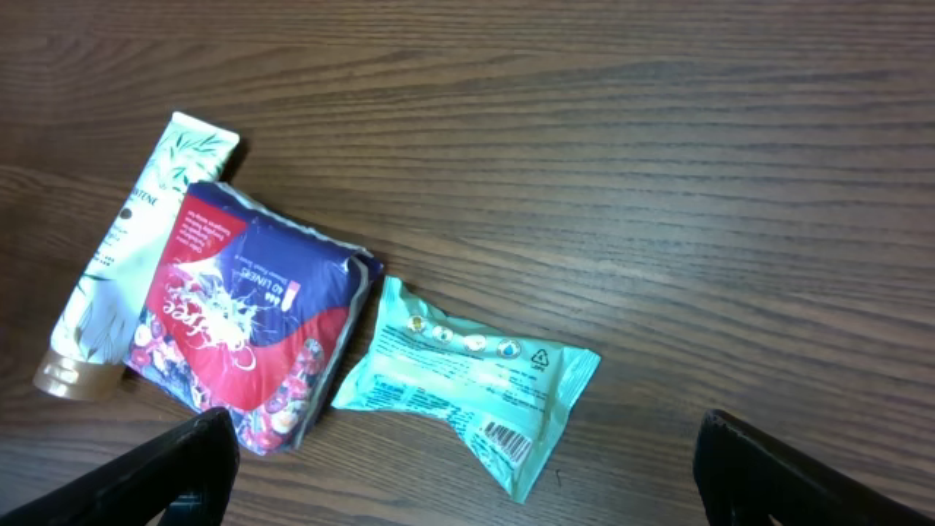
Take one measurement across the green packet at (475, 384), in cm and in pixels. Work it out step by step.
True size ≈ 11.4 cm
Opposite edges: (375, 333), (562, 430)
Size in the image = √((562 − 375)² + (430 − 333)²) = 211 px
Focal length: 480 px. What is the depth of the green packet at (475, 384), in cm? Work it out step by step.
Distance = focal length × true size / size in the image = 480 × 11.4 / 211 = 25.9 cm
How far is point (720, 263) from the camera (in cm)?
25.0
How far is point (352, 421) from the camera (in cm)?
30.2
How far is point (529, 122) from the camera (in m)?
0.29
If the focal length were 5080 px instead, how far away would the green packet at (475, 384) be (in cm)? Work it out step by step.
Distance = focal length × true size / size in the image = 5080 × 11.4 / 211 = 274.5 cm
